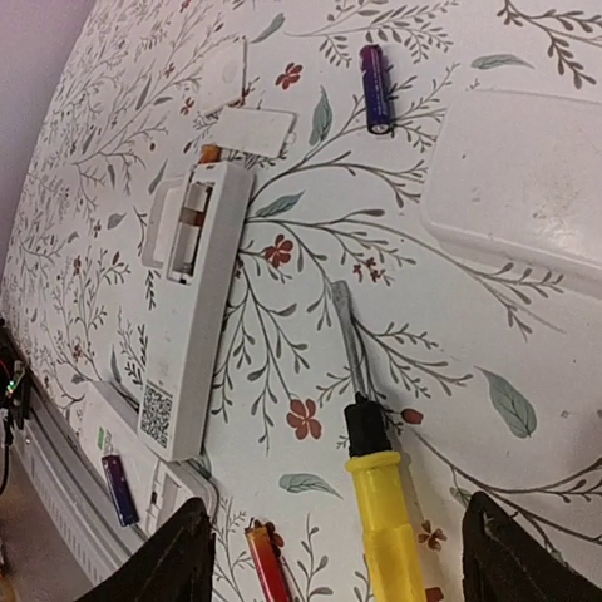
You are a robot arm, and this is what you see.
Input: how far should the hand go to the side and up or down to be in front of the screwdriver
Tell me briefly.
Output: 1.7 cm to the right and 3.4 cm down, roughly.
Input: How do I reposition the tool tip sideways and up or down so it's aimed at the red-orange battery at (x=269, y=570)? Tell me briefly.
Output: 2.8 cm to the left and 9.2 cm down.
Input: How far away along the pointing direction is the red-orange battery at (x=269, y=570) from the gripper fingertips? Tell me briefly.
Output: 3.4 cm.
